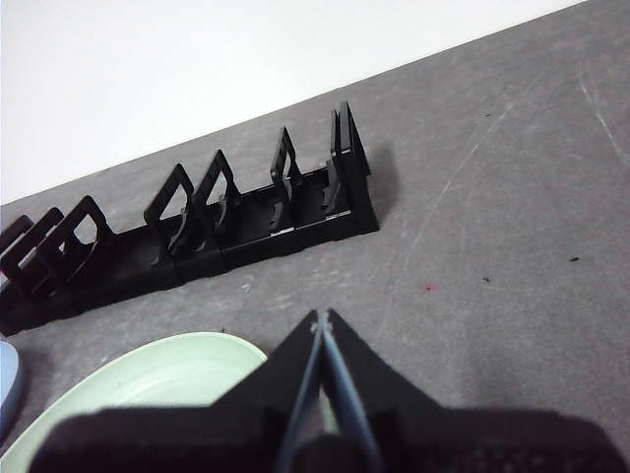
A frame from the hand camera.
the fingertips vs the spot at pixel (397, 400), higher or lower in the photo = higher
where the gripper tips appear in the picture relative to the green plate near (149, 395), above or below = above
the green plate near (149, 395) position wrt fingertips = left by 120 mm, down by 143 mm, forward by 133 mm
